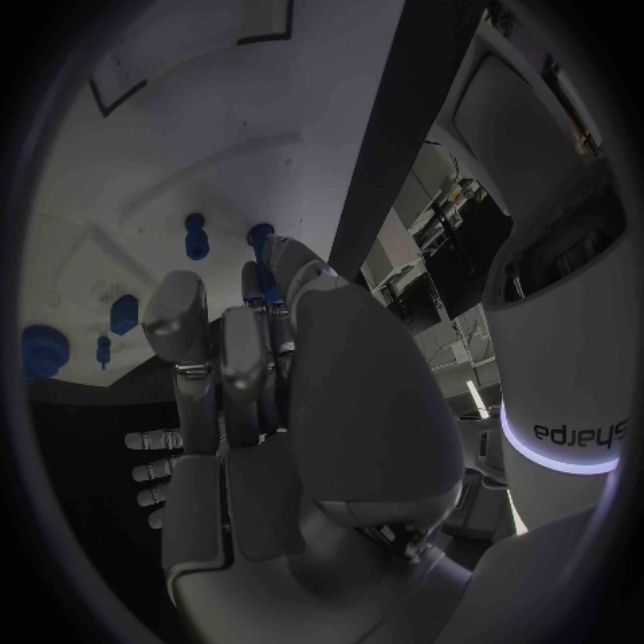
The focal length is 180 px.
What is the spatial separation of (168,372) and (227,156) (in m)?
0.31

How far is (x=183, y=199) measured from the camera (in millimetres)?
71

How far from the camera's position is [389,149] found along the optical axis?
0.12 metres

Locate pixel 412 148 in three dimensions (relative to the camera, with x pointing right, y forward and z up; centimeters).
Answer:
(8.8, 12.5, 12.9)

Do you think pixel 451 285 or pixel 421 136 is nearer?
pixel 421 136

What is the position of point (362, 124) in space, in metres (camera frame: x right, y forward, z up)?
(0.030, 0.090, 0.105)

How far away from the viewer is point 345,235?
20.6cm

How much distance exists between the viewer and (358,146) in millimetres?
106

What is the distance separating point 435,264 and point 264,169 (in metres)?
1.15

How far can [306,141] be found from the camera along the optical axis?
8.7 cm

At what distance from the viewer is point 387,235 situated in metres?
1.28

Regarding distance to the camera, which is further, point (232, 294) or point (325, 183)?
point (232, 294)

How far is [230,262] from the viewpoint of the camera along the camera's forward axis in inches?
5.32

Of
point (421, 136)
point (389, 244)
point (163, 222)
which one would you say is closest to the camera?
point (163, 222)

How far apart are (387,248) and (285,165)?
134.0cm

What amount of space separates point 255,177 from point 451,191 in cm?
95.8

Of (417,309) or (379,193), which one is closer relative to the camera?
(379,193)

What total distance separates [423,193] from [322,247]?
91.5 centimetres

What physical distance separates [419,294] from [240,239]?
1560mm

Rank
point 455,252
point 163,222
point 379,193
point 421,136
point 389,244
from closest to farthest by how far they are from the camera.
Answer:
point 163,222
point 421,136
point 379,193
point 455,252
point 389,244

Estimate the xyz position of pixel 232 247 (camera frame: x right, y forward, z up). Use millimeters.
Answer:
(-64, 123, 45)

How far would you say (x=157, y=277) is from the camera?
0.323 ft

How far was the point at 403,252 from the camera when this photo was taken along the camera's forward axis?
4.337 ft
